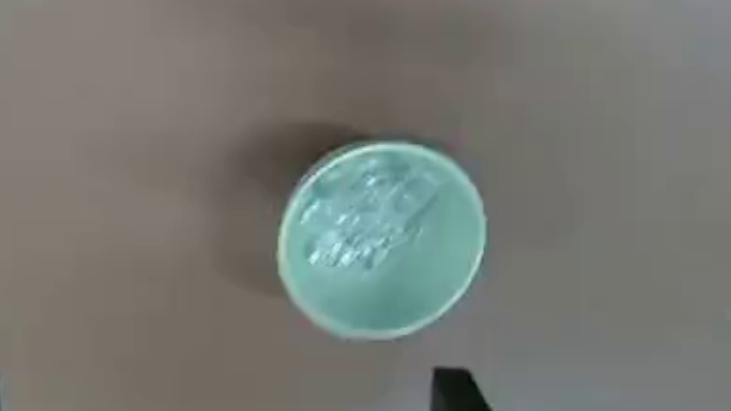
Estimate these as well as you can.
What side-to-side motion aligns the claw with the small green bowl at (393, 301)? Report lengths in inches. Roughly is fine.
right 3 in

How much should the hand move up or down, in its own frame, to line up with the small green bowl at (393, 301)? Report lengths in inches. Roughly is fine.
down 3 in

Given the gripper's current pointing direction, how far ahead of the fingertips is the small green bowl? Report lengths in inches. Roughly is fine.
11 in

